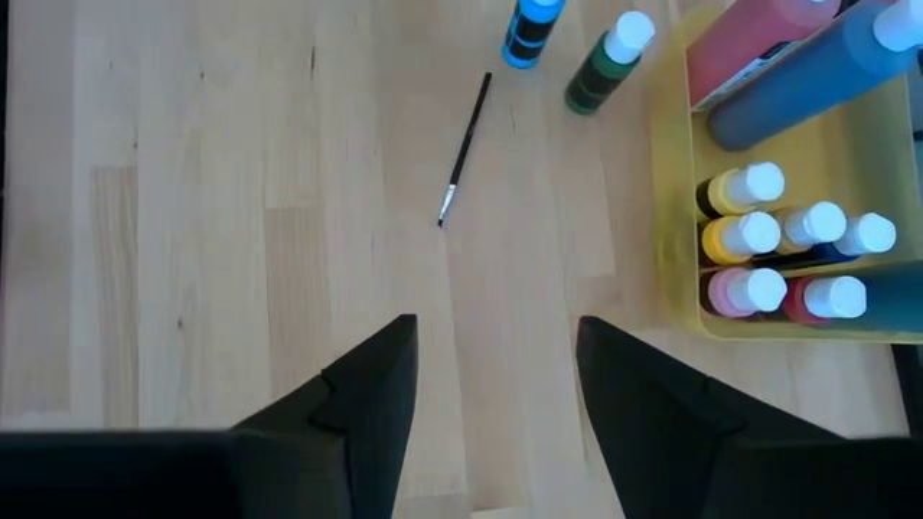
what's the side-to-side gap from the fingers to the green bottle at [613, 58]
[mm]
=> right by 97 millimeters
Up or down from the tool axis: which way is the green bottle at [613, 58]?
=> up
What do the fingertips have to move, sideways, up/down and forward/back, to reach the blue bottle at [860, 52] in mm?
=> right by 232 millimeters, then up by 73 millimeters, then forward by 213 millimeters
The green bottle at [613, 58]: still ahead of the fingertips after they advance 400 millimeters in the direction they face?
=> nope
